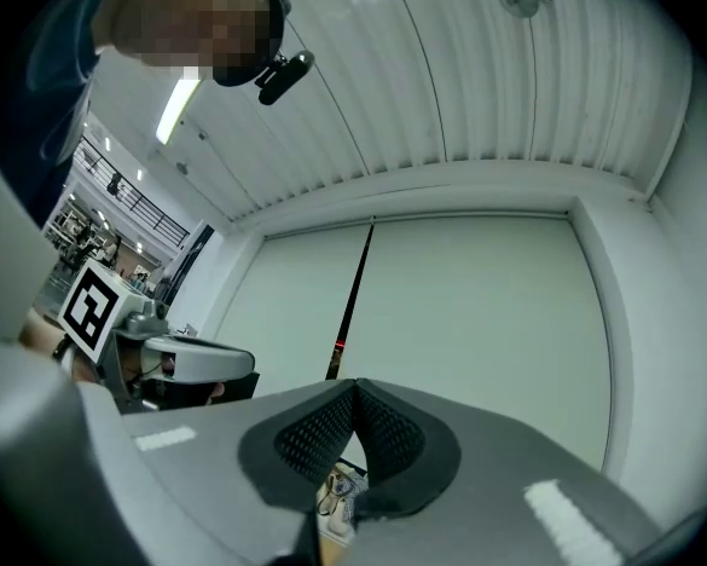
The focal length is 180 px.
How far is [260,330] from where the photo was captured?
5.342 ft

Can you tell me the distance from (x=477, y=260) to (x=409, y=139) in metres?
1.087

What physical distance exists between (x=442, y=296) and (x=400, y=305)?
0.927ft

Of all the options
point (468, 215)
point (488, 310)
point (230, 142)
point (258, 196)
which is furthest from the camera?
point (258, 196)

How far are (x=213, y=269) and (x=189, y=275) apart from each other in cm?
158.9

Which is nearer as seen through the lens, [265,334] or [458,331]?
[458,331]

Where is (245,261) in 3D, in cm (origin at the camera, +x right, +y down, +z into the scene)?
(-152.0, -30.5, 235.8)

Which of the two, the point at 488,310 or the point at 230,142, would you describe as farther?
the point at 230,142

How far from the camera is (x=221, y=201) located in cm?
250.9

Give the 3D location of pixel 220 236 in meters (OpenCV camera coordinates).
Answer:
(-2.818, -0.999, 3.322)

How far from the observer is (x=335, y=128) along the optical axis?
128.9 cm

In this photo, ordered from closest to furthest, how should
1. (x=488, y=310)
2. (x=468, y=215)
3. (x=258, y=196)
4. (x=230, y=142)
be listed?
(x=488, y=310), (x=468, y=215), (x=230, y=142), (x=258, y=196)

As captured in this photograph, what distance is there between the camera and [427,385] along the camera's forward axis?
0.882 metres

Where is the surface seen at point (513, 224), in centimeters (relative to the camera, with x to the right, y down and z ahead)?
(120.1, -45.1, 107.7)

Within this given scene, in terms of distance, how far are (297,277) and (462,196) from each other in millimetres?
1628

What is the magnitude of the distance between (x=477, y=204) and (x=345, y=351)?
1515 mm

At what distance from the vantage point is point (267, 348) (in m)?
1.473

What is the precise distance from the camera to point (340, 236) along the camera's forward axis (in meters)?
1.829

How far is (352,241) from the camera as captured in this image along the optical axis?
1.708 meters

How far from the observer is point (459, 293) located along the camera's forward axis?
105.0 cm

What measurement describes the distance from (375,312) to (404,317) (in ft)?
0.692

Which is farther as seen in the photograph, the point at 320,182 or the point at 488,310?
the point at 320,182

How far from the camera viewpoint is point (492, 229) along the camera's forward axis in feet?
3.750
